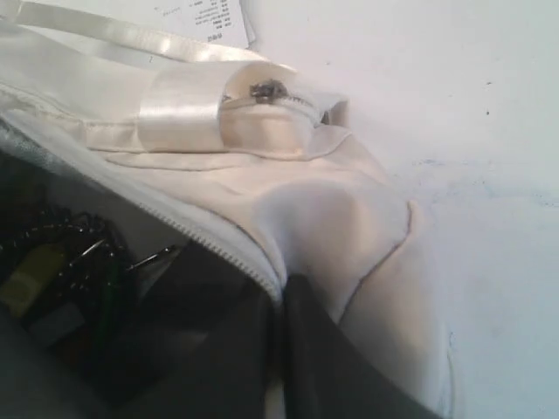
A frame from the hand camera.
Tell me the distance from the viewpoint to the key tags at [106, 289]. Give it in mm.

Approx. 235 mm

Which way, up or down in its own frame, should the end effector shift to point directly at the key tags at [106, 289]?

Down

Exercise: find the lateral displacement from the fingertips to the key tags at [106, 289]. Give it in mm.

Left 92 mm

